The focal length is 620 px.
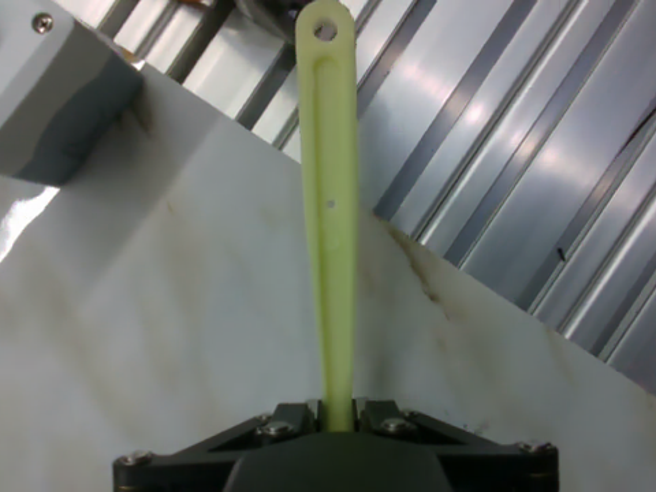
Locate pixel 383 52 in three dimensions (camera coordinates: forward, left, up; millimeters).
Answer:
(295, -27, 93)

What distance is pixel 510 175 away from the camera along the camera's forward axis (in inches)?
11.42

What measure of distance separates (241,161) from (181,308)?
0.247 ft

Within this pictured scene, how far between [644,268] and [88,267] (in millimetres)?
263

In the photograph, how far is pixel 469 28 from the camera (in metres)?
0.29

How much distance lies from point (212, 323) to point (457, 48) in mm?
175

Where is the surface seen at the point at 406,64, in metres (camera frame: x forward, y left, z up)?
(0.294, -0.038, 0.087)

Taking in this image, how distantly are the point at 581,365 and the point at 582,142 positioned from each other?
0.10 m

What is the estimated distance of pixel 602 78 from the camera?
0.946 ft

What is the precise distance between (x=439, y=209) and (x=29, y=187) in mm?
197

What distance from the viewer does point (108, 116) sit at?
0.956ft

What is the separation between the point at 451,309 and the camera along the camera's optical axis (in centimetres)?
28.9

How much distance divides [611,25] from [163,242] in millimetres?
237

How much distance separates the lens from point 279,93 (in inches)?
11.72

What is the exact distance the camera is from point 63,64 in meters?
0.23

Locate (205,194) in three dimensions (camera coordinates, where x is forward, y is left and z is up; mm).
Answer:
(297, 58, 25)

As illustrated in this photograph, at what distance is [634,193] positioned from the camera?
0.29 meters

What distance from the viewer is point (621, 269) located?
0.937 feet
